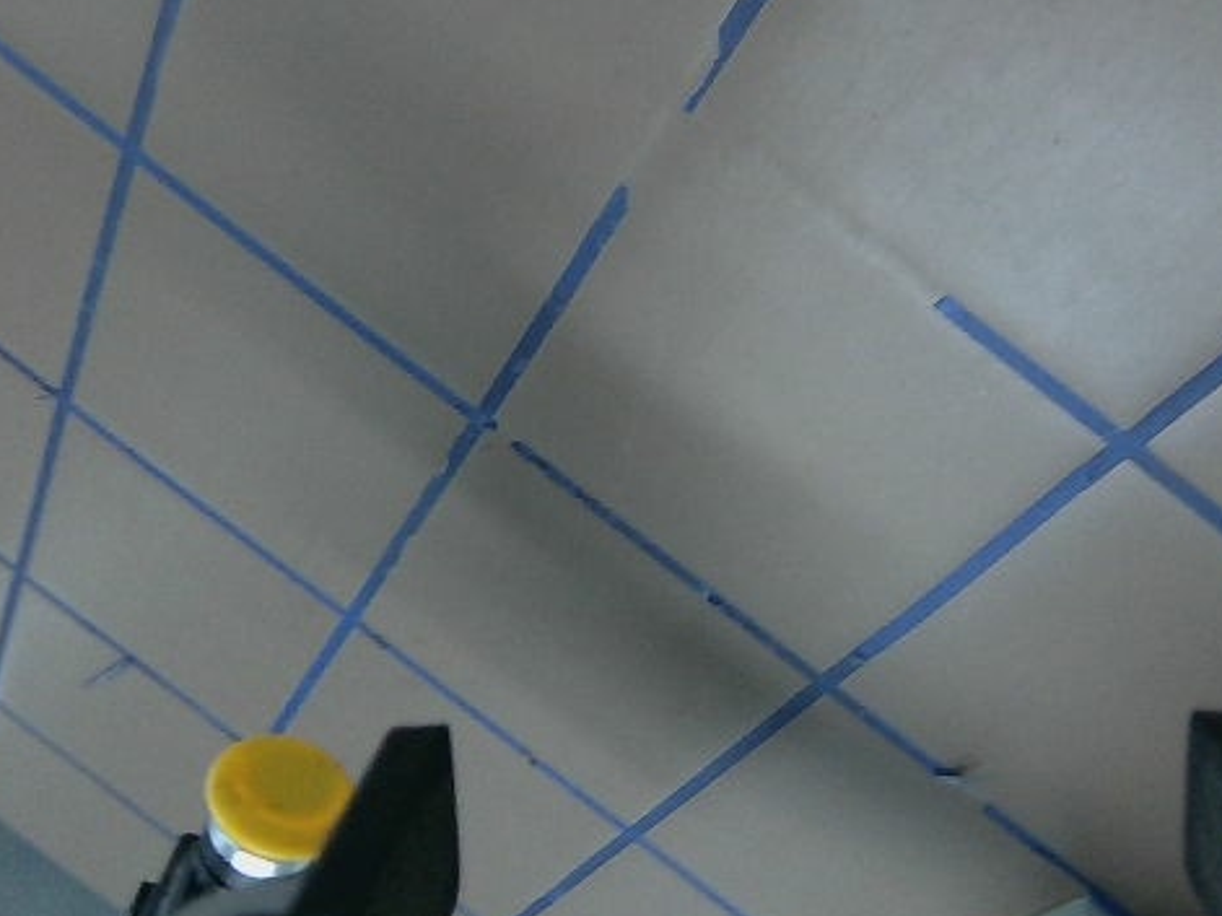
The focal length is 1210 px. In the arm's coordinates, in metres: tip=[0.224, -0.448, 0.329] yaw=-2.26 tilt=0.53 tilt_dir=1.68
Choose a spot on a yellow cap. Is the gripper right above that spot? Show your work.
Yellow cap: pixel (278, 792)
Where the gripper would land: (1109, 61)
Gap right in the picture ≈ -0.221 m
Gap up in the picture ≈ -0.208 m
Picture right, in the arm's axes = (cos(yaw), sin(yaw)) = (cos(-2.26), sin(-2.26)) = (-0.636, -0.772)
Picture up, in the arm's axes = (-sin(yaw), cos(yaw)) = (0.772, -0.636)
Move = gap right · picture right + gap up · picture up = -0.221 · (-0.636, -0.772) + (-0.208) · (0.772, -0.636) = (-0.020, 0.303) m
New position = tip + move = (0.224, -0.448) + (-0.020, 0.303) = (0.204, -0.145) m
Length of the move = √((-0.020)² + 0.303²) = 0.304 m
Lined up (within 0.02 m)? 0.304 ≥ 0.02, so no
